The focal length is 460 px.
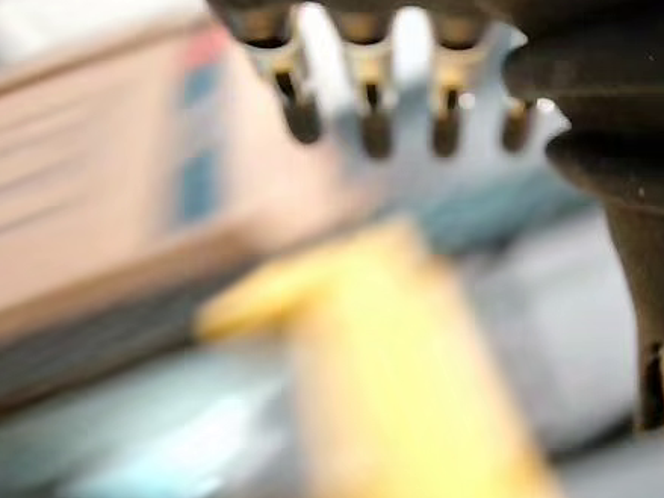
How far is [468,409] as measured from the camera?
17.0 cm

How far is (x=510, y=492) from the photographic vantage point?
15.1 centimetres

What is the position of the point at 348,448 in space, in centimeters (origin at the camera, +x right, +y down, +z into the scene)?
(0.7, 7.6, 17.6)

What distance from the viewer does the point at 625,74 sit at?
57 mm

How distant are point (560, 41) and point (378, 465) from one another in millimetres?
151

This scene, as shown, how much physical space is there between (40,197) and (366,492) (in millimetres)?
497

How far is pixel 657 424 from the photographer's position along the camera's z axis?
3.67 inches

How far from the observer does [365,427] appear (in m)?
0.178

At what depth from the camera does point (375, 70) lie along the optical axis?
0.160m

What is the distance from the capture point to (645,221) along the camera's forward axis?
0.226ft

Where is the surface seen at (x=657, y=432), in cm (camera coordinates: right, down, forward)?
(7.2, 4.1, 9.4)

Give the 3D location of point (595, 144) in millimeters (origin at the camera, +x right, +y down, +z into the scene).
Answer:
(43, -17, 71)

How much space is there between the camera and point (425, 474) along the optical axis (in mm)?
160

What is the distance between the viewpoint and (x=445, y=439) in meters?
0.165
